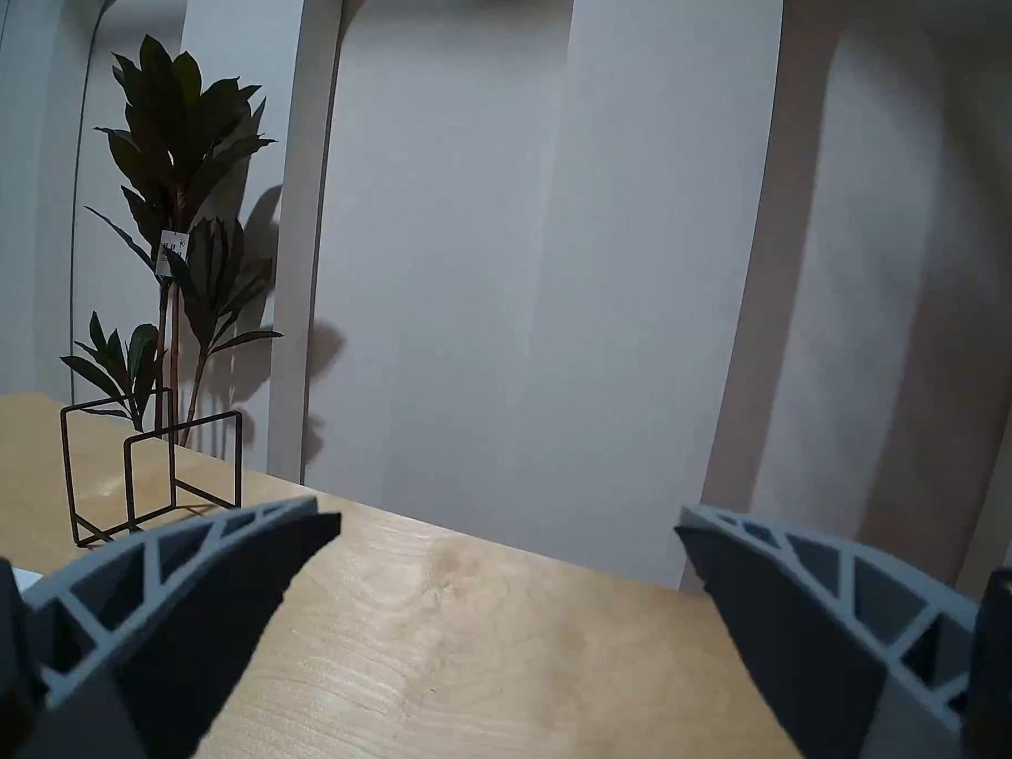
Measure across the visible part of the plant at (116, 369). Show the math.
True size ≈ 26.2 cm
Edges: (67, 355), (156, 381)
Size in pixels = √((156 - 67)² + (381 - 355)²) = 93 px
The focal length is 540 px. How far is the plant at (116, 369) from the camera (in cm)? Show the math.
Depth = focal length · true size / size in pixels = 540 · 26.2 / 93 = 152.1 cm
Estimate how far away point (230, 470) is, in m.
0.684
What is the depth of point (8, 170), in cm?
194.2
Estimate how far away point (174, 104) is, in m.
1.269
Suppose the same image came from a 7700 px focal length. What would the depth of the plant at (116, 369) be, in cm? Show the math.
Depth = focal length · true size / size in pixels = 7700 · 26.2 / 93 = 2169.2 cm
